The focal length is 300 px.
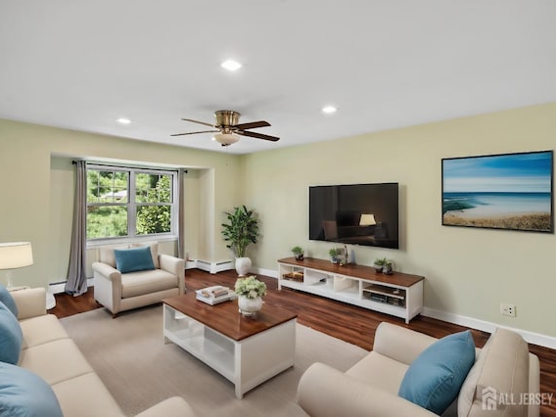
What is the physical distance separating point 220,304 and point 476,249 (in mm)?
2975

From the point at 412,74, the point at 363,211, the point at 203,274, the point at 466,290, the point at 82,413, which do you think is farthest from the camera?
the point at 203,274

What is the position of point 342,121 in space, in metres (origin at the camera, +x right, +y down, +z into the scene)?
(0.81, -1.10, 3.77)

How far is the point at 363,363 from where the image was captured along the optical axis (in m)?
1.95

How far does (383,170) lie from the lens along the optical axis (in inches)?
169

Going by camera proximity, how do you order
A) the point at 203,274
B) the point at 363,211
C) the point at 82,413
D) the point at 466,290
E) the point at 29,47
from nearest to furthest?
the point at 82,413
the point at 29,47
the point at 466,290
the point at 363,211
the point at 203,274

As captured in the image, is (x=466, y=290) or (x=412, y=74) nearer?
(x=412, y=74)

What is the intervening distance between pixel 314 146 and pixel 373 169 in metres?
1.15

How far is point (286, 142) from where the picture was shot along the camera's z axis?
5.07m

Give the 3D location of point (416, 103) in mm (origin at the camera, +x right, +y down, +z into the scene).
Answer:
(1414, -1077, 3064)

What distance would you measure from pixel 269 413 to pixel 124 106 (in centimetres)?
315

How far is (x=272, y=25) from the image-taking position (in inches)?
68.3

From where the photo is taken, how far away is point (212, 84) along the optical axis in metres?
2.57

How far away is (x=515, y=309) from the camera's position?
3266mm

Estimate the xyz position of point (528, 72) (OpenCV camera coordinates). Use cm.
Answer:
(196, -106, 236)

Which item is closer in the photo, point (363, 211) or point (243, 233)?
point (363, 211)

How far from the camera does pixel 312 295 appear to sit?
4645 millimetres

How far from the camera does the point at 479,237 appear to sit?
11.4ft

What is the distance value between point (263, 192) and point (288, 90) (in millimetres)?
3323

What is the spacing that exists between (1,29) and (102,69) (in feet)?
1.99

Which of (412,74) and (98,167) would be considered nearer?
(412,74)

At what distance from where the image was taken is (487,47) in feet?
6.54

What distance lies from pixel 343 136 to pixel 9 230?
4718mm
